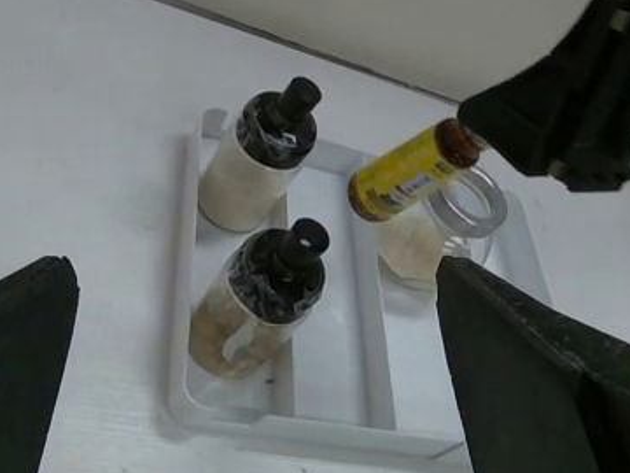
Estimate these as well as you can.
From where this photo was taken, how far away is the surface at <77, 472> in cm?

The distance between the lens and the surface at <77, 472> is 41.1 cm.

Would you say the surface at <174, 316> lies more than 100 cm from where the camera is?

No

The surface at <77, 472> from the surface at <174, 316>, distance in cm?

The estimated distance from the surface at <174, 316> to the surface at <77, 472> is 12.5 cm.

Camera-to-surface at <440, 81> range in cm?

Seen from the camera, the surface at <440, 81> lies at a depth of 82.1 cm.

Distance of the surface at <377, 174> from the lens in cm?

The depth at the surface at <377, 174> is 49.7 cm.

